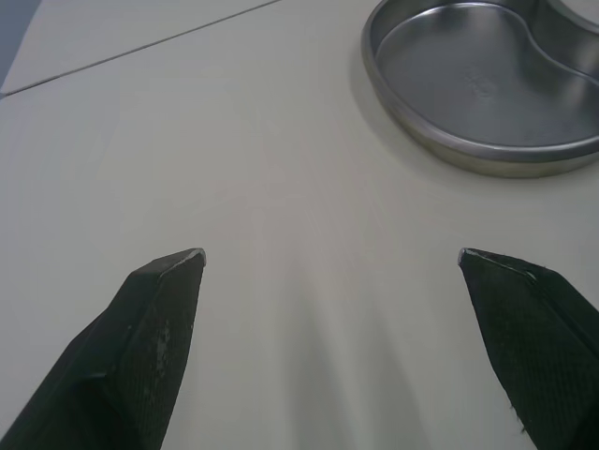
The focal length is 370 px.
From the camera's point of view, which is nearer: point (514,189) or point (260,427)? It's point (260,427).
From the camera's point of view, which is nearer: point (281,406) or point (262,183)? It's point (281,406).
From the camera's point of view, which is nearer: point (437,57) or point (575,299)? It's point (575,299).
How far is point (557,137) from where the picture was taken? Its depth is about 178 millimeters.
Could you tell me how far apart point (514,189) and point (262,183) really are? The distance is about 125 millimeters.
